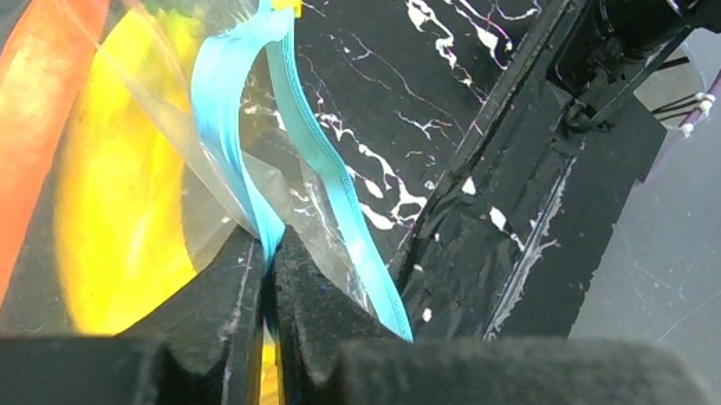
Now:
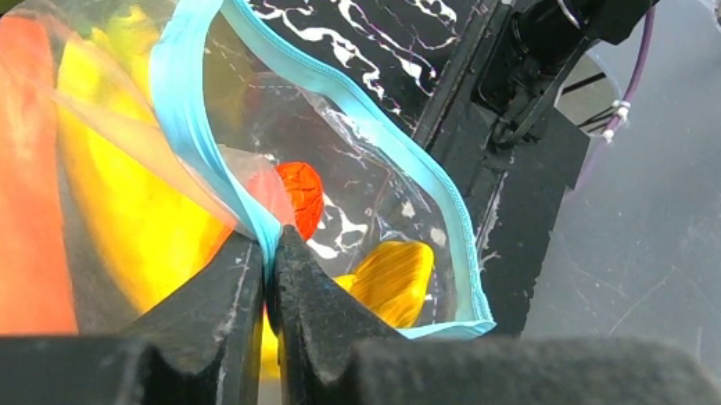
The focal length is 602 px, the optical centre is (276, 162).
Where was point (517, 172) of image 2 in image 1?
[586, 159]
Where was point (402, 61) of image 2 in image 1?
[478, 30]
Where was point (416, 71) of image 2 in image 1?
[492, 42]
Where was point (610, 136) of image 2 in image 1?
[689, 130]
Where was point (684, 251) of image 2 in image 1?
out of view
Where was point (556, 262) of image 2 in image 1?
[616, 257]
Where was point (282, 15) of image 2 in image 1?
out of view
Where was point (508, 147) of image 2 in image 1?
[580, 132]
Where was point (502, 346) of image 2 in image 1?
on the gripper
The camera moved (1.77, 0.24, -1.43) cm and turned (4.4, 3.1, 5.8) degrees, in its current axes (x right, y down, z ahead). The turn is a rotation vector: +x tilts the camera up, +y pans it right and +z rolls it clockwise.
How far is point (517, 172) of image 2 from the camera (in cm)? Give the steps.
Same point in image 1: (586, 159)
Lens distortion: small
With the camera's turn undone = (586, 159) rotated by (-4.4, -3.1, -5.8) degrees = (547, 176)
Parallax in x = 547 − 517 = 30 px
Pixels from centre = 547 − 276 = 271 px
Depth = (focal length × move right − pixels from centre × move ahead) ÷ parallax = (602 × 1.77 − 271 × (-1.43)) ÷ 30 = (1065.54 − (-387.53)) ÷ 30 = 1453.07 ÷ 30 = 48.4 cm
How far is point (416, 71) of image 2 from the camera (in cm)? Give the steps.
Same point in image 1: (492, 42)
Lens distortion: small
With the camera's turn undone = (492, 42) rotated by (-4.4, -3.1, -5.8) degrees = (443, 72)
Parallax in x = 443 − 416 = 27 px
Pixels from centre = 443 − 276 = 167 px
Depth = (focal length × move right − pixels from centre × move ahead) ÷ parallax = (602 × 1.77 − 167 × (-1.43)) ÷ 27 = (1065.54 − (-238.81)) ÷ 27 = 1304.35 ÷ 27 = 48.3 cm
